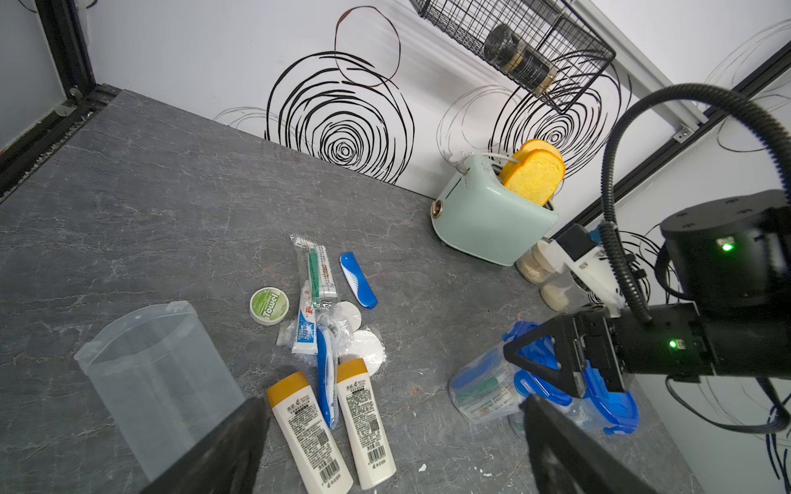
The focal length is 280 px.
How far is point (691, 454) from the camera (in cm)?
58.8
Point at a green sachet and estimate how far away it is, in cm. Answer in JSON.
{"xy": [319, 267], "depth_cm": 39.5}
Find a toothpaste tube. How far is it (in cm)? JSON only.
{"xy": [304, 330], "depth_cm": 33.6}
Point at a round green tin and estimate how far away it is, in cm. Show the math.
Pixel: (269, 306)
Edge pixels: (251, 297), (286, 315)
Size in the image = √((286 - 251)² + (315 - 297)²) = 39 px
Real size ≈ 4.7 cm
Distance = focal length · real size / size in the image = 280 · 4.7 / 39 = 33.7 cm
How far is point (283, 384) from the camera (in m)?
0.29
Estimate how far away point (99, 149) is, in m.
0.37
